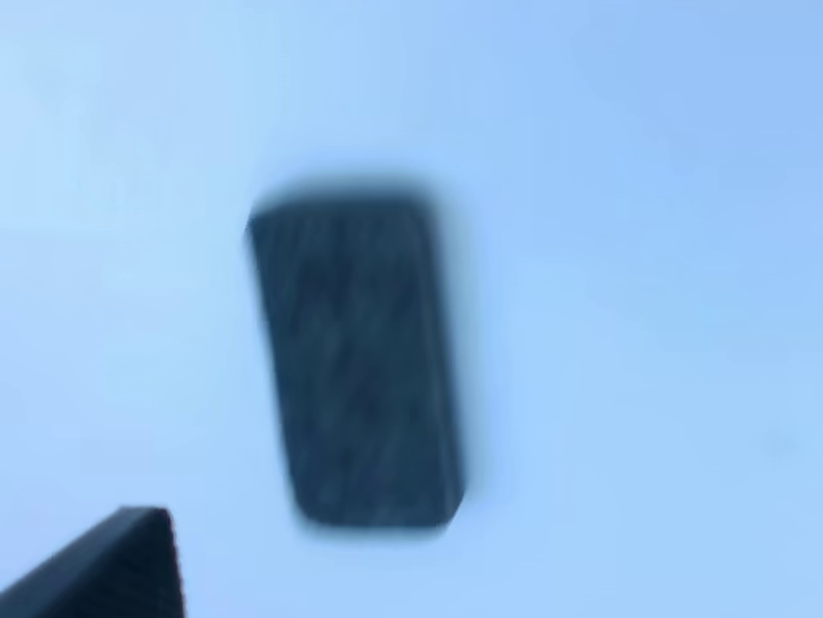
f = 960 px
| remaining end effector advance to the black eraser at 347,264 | 17.0 cm |
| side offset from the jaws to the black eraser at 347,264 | 5.2 cm left |
